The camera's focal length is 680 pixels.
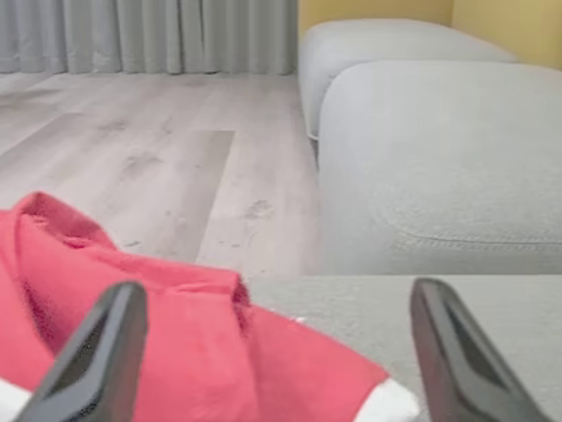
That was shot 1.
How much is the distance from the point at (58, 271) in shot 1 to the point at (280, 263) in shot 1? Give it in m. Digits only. 1.13
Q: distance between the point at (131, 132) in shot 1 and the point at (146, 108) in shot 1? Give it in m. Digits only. 0.40
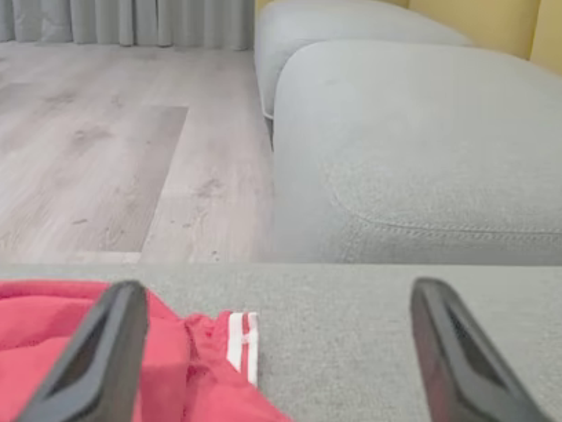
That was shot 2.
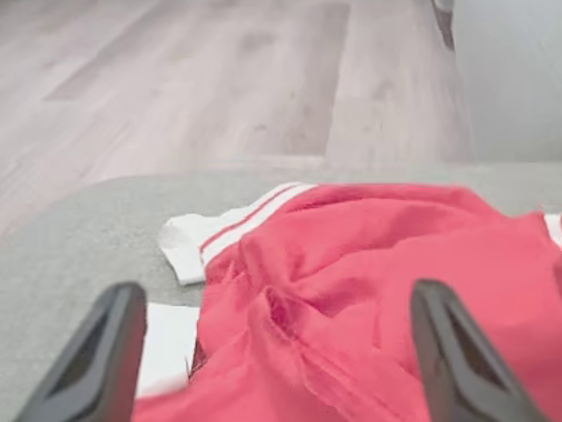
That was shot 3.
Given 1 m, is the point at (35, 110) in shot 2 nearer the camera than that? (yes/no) no
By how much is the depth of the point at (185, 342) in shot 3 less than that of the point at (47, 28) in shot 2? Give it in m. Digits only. 3.27
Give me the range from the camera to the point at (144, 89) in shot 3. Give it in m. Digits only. 1.68
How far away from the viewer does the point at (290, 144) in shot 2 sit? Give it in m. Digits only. 1.02
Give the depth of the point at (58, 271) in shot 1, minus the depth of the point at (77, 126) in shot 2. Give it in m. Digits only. -1.84
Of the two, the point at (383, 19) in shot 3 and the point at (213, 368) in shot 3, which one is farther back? point at (383, 19) in shot 3
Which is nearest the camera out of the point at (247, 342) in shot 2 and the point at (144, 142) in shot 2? point at (247, 342) in shot 2
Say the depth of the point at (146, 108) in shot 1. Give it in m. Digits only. 2.77
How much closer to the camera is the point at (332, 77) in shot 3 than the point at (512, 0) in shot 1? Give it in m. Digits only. 0.33
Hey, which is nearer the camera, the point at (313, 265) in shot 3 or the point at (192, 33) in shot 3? point at (313, 265) in shot 3
